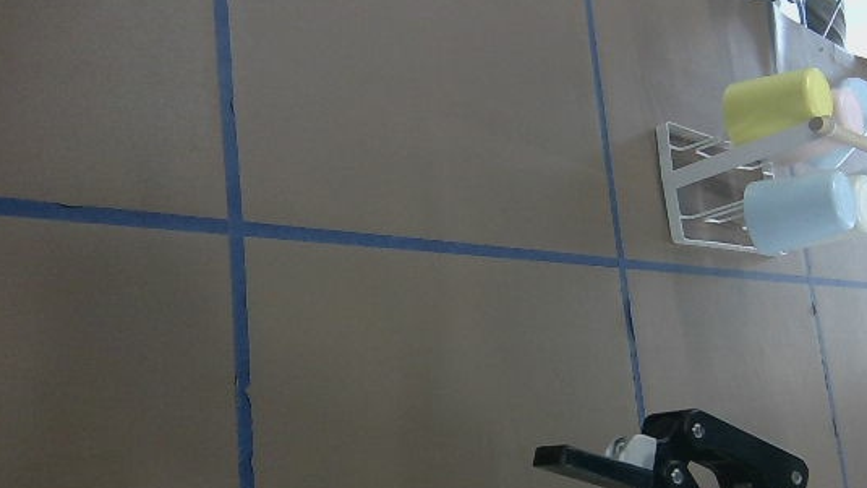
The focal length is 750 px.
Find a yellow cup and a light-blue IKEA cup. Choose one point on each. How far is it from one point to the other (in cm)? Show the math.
Yellow cup: pixel (762, 106), depth ≈ 73.2 cm
Light-blue IKEA cup: pixel (802, 211), depth ≈ 75.0 cm
Offset in the image plane ≈ 11.1 cm
Depth offset = 75.0 - 73.2 = 1.8 cm
Straight-line distance = √(offset in the image plane² + depth offset²) = √(11.1² + 1.8²) = 11.2 cm
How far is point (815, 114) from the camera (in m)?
0.708
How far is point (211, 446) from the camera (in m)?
0.442
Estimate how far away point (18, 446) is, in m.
0.379
